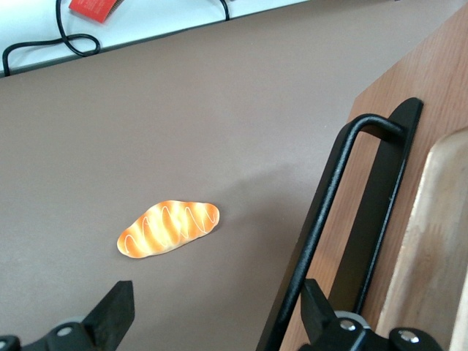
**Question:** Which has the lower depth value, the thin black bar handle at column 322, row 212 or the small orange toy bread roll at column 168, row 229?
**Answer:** The thin black bar handle is closer to the camera.

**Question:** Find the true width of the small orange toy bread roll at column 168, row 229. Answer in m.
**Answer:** That'd be about 0.062 m.

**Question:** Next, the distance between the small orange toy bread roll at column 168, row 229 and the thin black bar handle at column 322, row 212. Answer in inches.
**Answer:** About 9.9 in apart.

